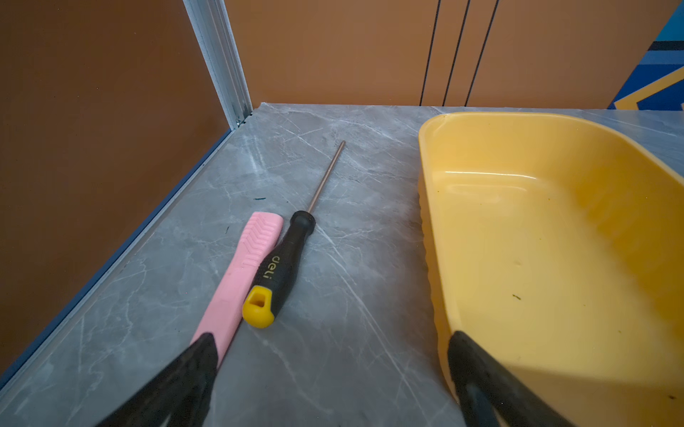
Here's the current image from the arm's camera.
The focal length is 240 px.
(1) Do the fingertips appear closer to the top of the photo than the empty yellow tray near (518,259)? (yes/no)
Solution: No.
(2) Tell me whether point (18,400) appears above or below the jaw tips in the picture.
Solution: Below.
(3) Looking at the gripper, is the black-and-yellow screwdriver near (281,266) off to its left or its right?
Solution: left
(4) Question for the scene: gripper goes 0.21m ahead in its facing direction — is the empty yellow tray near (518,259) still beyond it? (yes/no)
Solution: No.
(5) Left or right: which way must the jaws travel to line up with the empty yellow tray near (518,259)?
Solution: right
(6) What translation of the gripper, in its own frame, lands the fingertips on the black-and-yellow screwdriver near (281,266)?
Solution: 0.036m left / 0.027m down / 0.080m forward.
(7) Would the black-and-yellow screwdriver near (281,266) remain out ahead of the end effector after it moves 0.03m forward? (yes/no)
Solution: Yes.
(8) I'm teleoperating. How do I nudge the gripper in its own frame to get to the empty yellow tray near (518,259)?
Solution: 0.152m right / 0.033m down / 0.093m forward.
